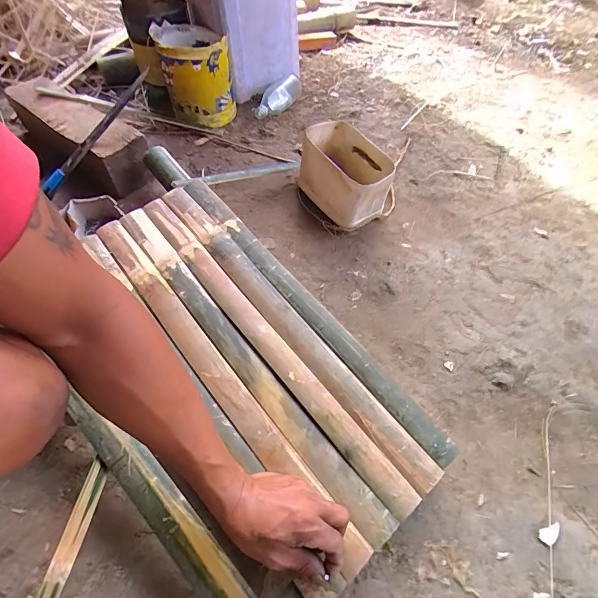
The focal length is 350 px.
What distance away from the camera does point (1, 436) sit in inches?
7.78

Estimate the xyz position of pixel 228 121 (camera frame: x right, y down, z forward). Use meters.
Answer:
(-0.180, -0.456, 0.908)

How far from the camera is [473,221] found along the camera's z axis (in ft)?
2.51

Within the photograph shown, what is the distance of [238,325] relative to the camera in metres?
0.51

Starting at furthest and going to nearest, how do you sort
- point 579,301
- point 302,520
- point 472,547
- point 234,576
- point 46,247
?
1. point 579,301
2. point 472,547
3. point 234,576
4. point 302,520
5. point 46,247

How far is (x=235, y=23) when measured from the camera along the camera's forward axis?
2.725 ft

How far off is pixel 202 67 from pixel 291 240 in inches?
18.59

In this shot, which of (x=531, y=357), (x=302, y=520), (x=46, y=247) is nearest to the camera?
(x=46, y=247)

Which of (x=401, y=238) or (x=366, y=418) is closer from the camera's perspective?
(x=366, y=418)

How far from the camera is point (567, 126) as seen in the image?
1055mm

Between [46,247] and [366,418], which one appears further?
[366,418]

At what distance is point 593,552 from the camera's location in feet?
1.47

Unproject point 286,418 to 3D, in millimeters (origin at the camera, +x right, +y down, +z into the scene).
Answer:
(-16, 152, 450)

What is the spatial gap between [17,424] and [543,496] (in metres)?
0.61

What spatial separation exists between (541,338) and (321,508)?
485 millimetres

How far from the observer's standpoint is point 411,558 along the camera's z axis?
1.410ft

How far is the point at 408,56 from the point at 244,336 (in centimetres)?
130.5

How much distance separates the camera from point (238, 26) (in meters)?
0.84

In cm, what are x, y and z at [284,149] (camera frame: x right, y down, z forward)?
(-3.6, -36.5, 86.3)

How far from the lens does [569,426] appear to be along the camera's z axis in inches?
21.17

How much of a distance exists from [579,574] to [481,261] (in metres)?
0.48

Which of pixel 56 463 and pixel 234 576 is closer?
pixel 234 576

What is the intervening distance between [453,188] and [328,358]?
1.831ft
